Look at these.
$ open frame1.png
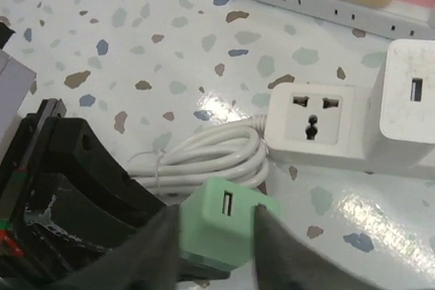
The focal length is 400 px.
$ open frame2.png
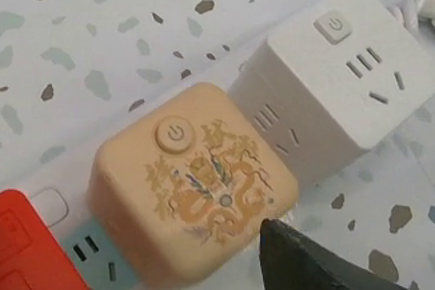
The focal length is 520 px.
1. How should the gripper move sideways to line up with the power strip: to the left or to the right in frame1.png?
right
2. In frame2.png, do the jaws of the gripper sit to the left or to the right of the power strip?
right
